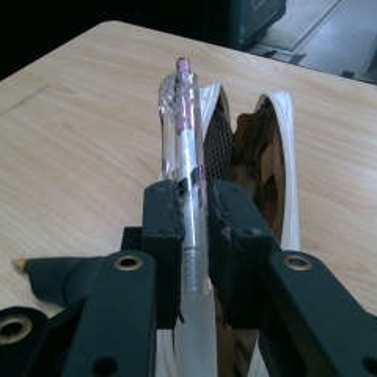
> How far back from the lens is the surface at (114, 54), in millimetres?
Looks like 509 mm.
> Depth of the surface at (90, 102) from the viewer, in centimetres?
Around 42.8 cm.
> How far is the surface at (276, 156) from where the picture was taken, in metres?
Somewhere near 0.206 m.
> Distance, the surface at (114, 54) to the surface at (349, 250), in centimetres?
Straight line: 41.8 cm.
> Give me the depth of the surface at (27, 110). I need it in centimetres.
Approximately 42.5 cm.
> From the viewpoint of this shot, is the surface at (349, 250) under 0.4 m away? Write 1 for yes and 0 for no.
1
